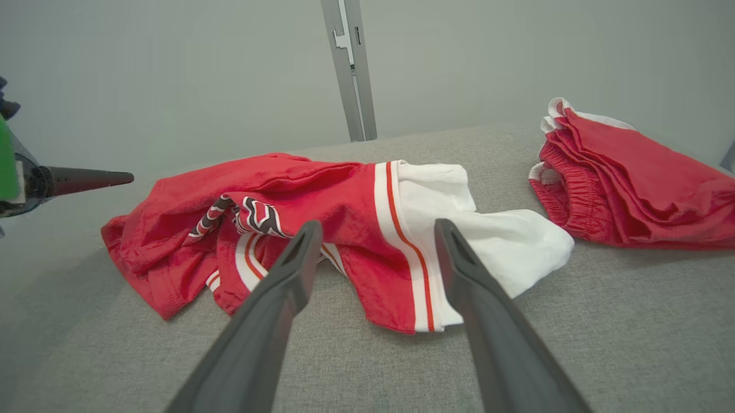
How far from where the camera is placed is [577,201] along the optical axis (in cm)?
21.8

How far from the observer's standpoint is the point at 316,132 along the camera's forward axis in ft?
2.49

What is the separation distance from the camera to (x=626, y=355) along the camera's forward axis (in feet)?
0.53

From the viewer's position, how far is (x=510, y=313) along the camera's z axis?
67 millimetres

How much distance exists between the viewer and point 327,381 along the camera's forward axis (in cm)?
17.7

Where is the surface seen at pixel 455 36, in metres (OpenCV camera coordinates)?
(0.196, -0.376, 0.619)

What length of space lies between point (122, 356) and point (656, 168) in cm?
46.7

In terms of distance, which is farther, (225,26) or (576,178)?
(225,26)

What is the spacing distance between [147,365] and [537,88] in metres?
0.85

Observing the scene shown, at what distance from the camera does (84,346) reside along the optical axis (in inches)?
8.60

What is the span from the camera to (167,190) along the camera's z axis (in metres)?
0.28

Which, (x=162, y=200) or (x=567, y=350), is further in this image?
(x=162, y=200)

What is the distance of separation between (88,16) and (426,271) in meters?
0.92

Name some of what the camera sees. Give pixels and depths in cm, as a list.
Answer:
- shirt (286, 194): 23.9 cm
- metal post (345, 69): 66.7 cm

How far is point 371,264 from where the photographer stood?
0.659ft

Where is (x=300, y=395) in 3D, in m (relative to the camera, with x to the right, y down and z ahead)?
(-0.042, 0.118, 0.174)

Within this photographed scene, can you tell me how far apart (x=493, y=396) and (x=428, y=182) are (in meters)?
0.16

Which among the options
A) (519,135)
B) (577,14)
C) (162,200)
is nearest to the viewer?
(162,200)
